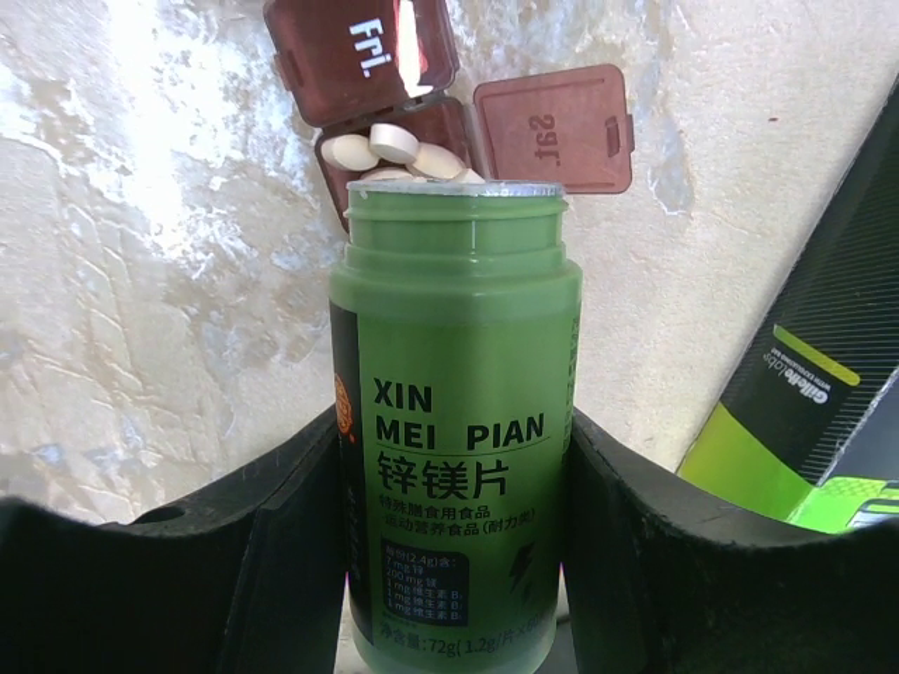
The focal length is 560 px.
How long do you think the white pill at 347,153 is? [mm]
12 mm
